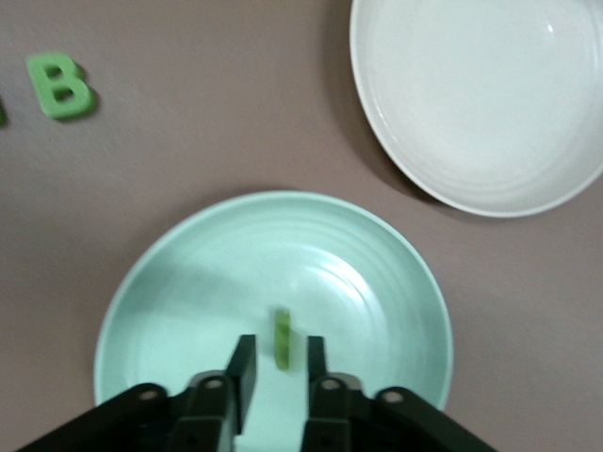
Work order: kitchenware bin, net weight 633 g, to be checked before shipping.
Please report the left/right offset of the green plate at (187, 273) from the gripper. 2.2 inches to the left
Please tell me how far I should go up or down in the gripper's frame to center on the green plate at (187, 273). 1.3 inches up
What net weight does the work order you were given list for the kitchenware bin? 633 g
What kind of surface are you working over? A plain brownish-grey surface
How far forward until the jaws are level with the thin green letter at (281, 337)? about 1.9 inches
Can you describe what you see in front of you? My dark gripper fingers are over a mint-coloured plate with a thin green piece between them, with a white dish at the upper right and a green letter B at the upper left.
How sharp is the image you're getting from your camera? Slightly soft and blurry
